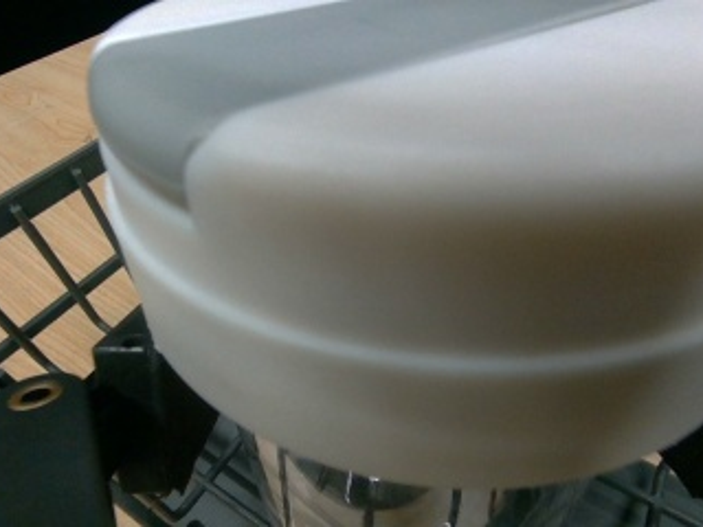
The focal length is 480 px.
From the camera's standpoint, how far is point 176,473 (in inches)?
3.06

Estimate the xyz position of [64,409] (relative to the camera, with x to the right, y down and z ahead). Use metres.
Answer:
(-0.037, 0.019, 0.063)

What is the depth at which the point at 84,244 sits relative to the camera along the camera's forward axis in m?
0.263

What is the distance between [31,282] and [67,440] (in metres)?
0.229

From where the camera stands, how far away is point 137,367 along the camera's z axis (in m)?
0.071

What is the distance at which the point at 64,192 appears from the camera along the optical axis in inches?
5.61

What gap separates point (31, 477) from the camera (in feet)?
0.172

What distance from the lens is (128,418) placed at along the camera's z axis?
0.074m

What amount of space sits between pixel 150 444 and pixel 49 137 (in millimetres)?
337

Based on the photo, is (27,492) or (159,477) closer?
(27,492)

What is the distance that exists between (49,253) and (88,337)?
0.305ft

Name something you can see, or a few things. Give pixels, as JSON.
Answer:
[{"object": "white-and-grey lid", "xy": [451, 220]}, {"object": "black wire basket", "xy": [5, 220]}]

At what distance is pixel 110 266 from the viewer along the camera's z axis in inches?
6.65

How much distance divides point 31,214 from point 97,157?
25 millimetres

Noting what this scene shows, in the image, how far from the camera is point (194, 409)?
0.265ft

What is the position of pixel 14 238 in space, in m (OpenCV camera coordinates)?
(-0.186, -0.014, 0.267)
